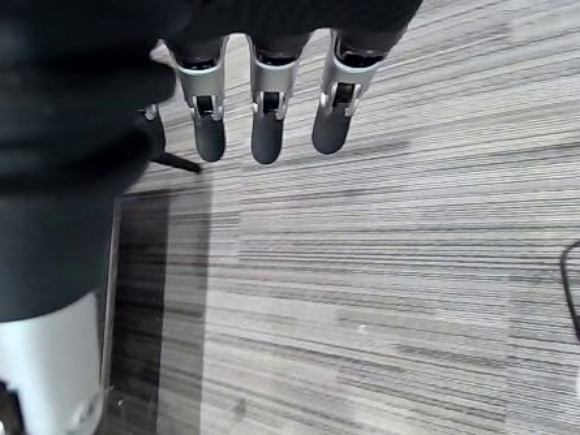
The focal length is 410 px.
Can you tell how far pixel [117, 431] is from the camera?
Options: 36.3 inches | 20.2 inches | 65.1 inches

36.3 inches

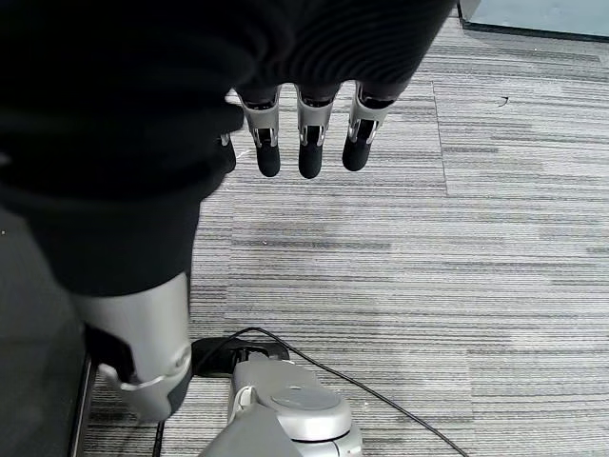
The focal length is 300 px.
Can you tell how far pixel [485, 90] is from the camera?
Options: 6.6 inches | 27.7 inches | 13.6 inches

27.7 inches

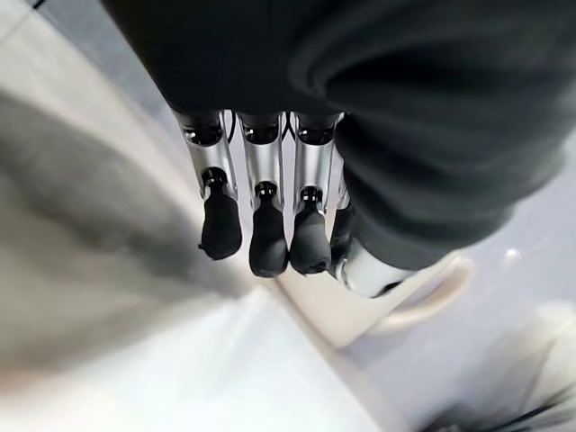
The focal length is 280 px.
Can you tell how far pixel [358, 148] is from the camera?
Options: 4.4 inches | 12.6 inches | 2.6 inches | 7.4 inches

2.6 inches

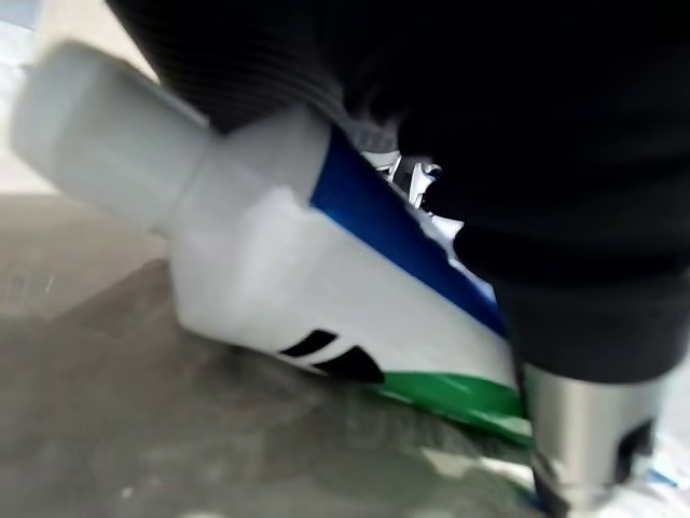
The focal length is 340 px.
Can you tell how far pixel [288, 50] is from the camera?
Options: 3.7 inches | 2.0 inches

3.7 inches

